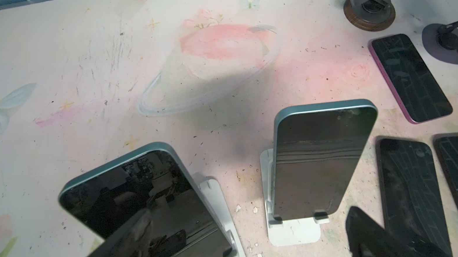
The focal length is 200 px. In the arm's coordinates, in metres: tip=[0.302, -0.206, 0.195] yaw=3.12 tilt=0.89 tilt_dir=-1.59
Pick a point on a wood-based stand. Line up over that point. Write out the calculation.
Wood-based stand: pixel (369, 14)
Where the gripper would land: (244, 204)
Gap right in the picture: about 0.236 m
Gap up in the picture: about 0.301 m
Picture right, in the arm's axes = (cos(yaw), sin(yaw)) = (cos(3.12), sin(3.12)) = (-1.000, 0.022)
Picture up, in the arm's axes = (-sin(yaw), cos(yaw)) = (-0.022, -1.000)
Move = gap right * picture right + gap up * picture up = 0.236 * (-1.000, 0.022) + 0.301 * (-0.022, -1.000) = (-0.243, -0.296) m
New position = tip + move = (0.302, -0.206) + (-0.243, -0.296) = (0.059, -0.502) m
Length of the move = sqrt((-0.243)^2 + (-0.296)^2) = 0.383 m
Lined up to begin with (within 0.02 m)? 0.383 >= 0.02, so no
